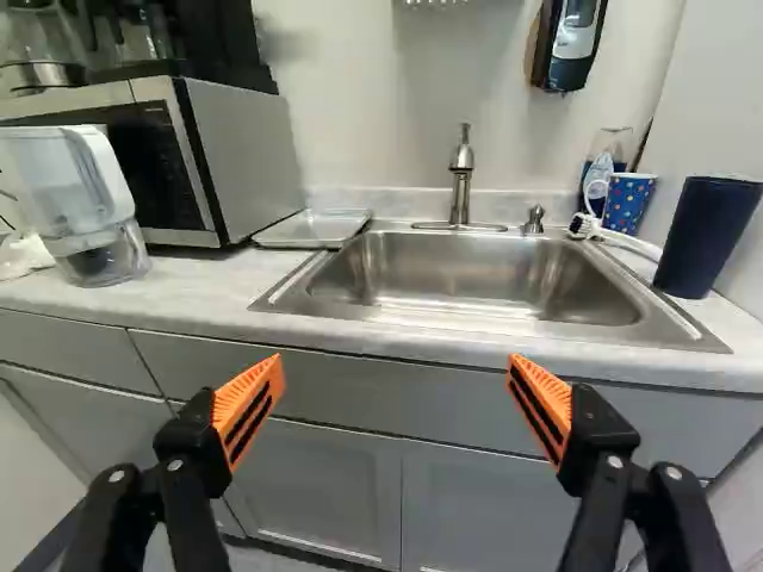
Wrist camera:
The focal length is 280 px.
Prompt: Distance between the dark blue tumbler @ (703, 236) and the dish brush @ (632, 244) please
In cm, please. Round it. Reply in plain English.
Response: A straight line from the dark blue tumbler @ (703, 236) to the dish brush @ (632, 244) would be 22 cm long.

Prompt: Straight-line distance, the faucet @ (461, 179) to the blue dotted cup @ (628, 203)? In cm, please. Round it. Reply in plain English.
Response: From the faucet @ (461, 179) to the blue dotted cup @ (628, 203) it is 37 cm.

